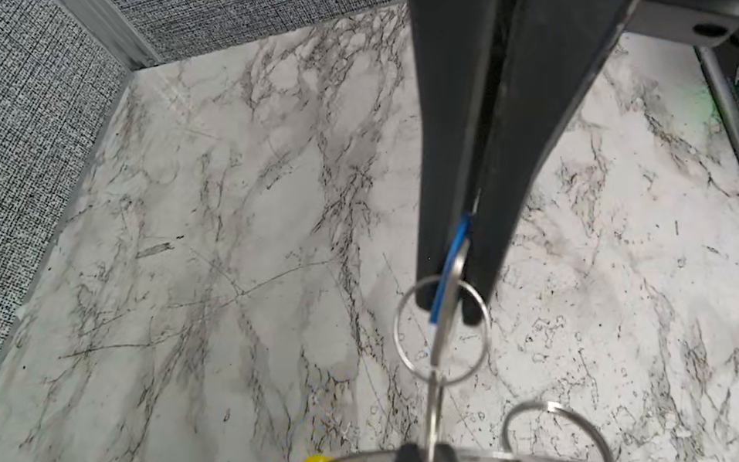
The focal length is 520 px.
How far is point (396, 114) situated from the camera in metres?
0.536

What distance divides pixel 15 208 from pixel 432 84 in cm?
70.1

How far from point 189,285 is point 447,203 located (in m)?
0.478

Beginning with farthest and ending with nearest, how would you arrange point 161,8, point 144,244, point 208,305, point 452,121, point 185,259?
point 161,8 > point 144,244 > point 185,259 > point 208,305 > point 452,121

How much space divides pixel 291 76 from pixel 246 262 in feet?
0.771

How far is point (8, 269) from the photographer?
63.3 centimetres

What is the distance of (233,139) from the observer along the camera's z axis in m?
0.614

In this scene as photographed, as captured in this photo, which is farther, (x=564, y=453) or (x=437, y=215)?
(x=564, y=453)

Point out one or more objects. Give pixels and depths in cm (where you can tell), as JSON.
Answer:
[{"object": "large thin grey hoop", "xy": [504, 456]}, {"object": "blue key", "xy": [450, 256], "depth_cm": 9.7}]

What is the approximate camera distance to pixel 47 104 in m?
0.694

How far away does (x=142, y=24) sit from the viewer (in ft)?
2.579

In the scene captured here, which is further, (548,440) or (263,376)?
(263,376)

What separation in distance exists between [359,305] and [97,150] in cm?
45.7

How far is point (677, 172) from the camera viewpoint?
1.279ft

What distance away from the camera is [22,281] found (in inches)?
25.35

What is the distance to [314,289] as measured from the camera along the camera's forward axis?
473 millimetres

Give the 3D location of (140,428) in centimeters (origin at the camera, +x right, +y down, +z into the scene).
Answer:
(-19.0, 15.3, 47.6)

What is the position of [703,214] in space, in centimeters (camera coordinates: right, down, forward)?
(25.3, -1.2, 36.9)
